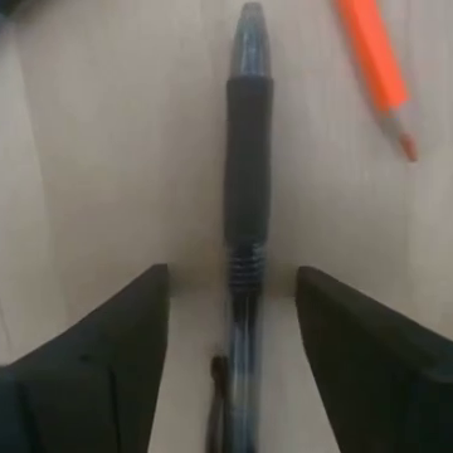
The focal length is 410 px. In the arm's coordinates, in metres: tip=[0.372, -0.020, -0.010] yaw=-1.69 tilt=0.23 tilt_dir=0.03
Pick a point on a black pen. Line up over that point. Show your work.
Black pen: pixel (247, 189)
Going straight down, the gripper lands at: (237, 294)
Gap right in the image ≈ 0.002 m
Gap up in the image ≈ 0.028 m
Image right, in the arm's axes = (cos(yaw), sin(yaw)) = (cos(-1.69), sin(-1.69)) = (-0.119, -0.993)
Image up, in the arm's axes = (-sin(yaw), cos(yaw)) = (0.993, -0.119)
Move = gap right * image right + gap up * image up = 0.002 * (-0.119, -0.993) + 0.028 * (0.993, -0.119) = (0.028, -0.005) m
Goal = tip + move = (0.372, -0.020) + (0.028, -0.005) = (0.400, -0.025) m
Length of the move = sqrt(0.028^2 + (-0.005)^2) = 0.028 m
Lined up before moving (within 0.02 m)? 0.028 >= 0.02, so no
